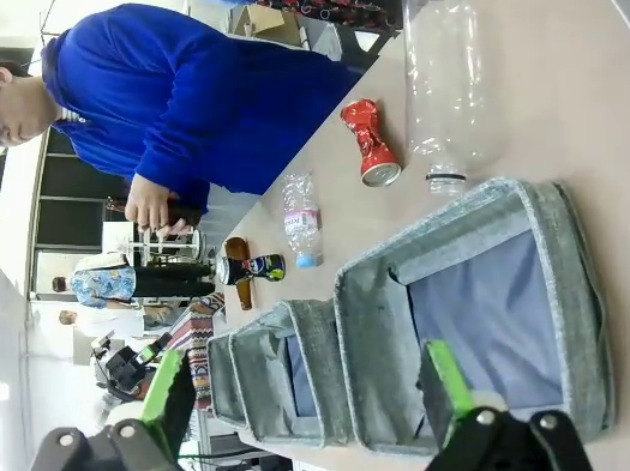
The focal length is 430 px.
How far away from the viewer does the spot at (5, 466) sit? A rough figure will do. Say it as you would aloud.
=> One hundred twenty-four inches
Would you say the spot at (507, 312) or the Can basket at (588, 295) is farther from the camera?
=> The spot at (507, 312)
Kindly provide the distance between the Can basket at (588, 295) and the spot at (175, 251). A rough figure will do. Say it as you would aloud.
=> Two hundred thirteen inches
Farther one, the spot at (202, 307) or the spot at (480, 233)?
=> The spot at (202, 307)
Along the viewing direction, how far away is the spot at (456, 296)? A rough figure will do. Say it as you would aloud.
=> Eighteen inches
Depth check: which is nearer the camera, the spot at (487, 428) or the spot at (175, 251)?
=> The spot at (487, 428)
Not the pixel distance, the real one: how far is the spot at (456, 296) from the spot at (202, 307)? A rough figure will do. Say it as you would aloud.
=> Eighty-five inches
